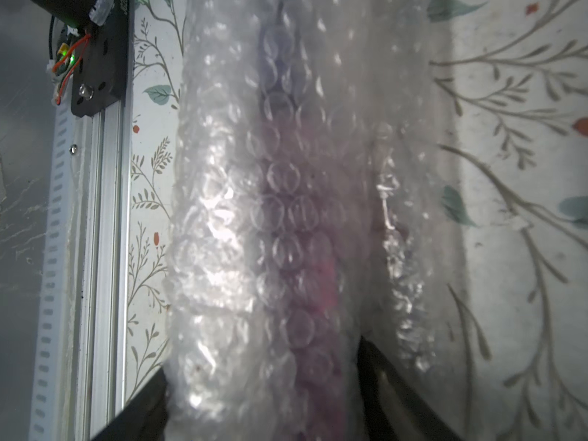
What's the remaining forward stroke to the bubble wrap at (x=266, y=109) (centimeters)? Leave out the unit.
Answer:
1.4
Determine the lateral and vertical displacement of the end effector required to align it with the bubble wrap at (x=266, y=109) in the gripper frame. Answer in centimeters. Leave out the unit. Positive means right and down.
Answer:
(-0.4, -8.2)
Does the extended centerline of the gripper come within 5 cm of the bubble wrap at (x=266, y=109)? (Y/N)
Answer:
N
